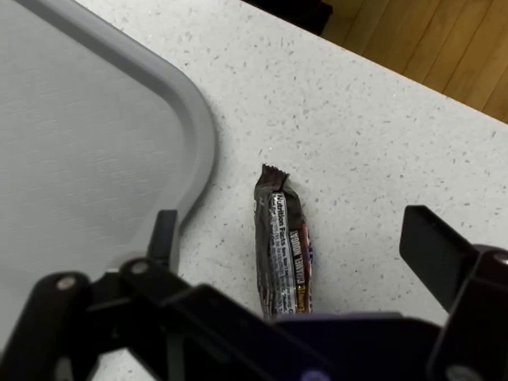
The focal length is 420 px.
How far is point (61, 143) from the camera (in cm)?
27.0
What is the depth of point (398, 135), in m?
0.265
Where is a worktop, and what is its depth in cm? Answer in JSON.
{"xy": [373, 148], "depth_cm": 26.7}
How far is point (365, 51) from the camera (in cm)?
107.0
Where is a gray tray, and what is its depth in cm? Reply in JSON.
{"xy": [15, 119], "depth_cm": 26.9}
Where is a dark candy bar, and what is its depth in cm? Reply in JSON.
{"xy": [282, 245], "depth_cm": 25.3}
